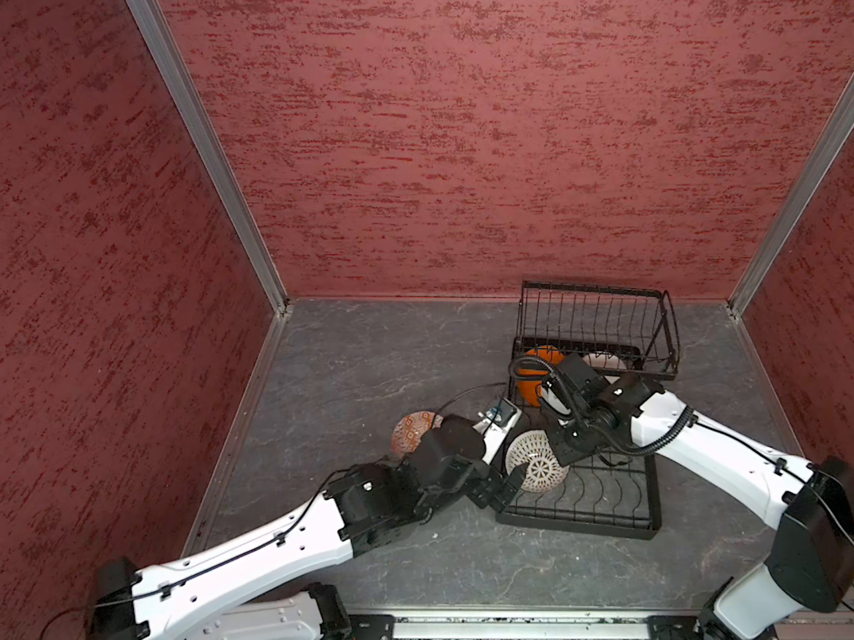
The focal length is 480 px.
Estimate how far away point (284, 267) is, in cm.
119.1
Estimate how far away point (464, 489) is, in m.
0.597
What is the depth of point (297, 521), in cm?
47.5
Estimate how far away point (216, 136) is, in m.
0.940
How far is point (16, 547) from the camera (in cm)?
57.4
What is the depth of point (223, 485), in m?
0.953
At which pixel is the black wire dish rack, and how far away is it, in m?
(615, 491), 0.906 m
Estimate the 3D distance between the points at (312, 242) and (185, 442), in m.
0.516
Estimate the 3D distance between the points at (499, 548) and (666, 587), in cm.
28.8
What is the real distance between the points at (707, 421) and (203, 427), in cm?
91.2
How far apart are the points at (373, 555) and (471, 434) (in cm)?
43.6
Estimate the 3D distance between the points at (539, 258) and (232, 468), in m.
0.810
